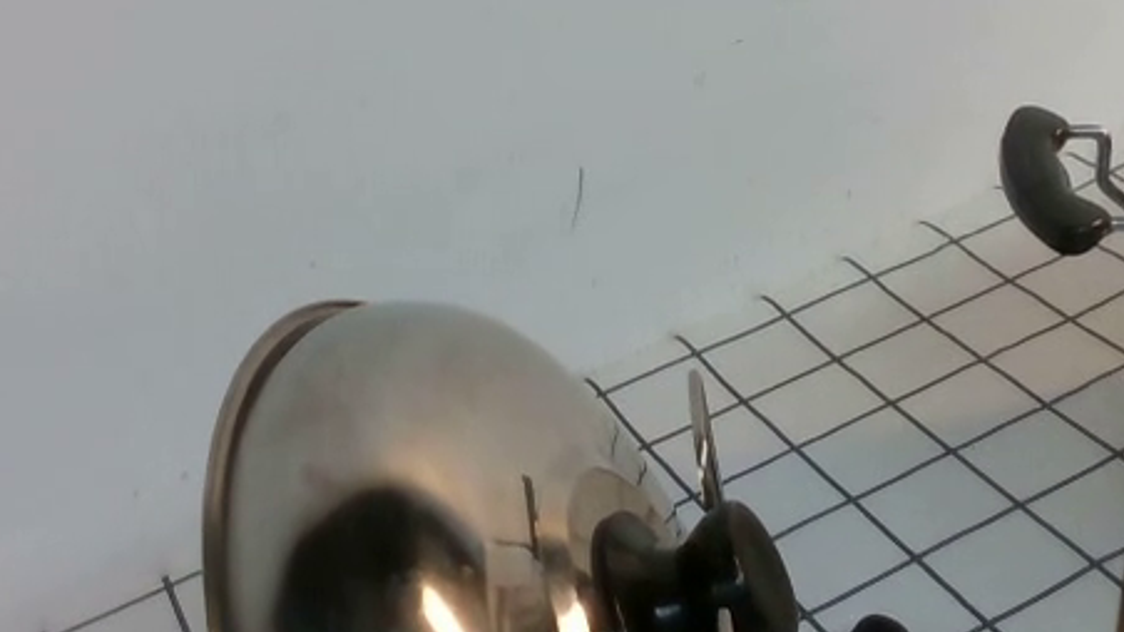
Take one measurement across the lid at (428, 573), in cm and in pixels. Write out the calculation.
True span ≈ 13.6 cm
Endpoints: (207, 572), (784, 576)
Apparent span = √((784 - 207)² + (576 - 572)²) = 577 px
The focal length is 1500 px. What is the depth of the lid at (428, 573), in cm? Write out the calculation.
Distance = focal length · true span / apparent span = 1500 · 13.6 / 577 = 35.4 cm
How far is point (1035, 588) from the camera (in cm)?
55.1
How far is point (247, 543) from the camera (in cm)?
31.9
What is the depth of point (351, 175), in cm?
60.9
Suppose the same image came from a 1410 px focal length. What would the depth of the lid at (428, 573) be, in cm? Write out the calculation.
Distance = focal length · true span / apparent span = 1410 · 13.6 / 577 = 33.2 cm
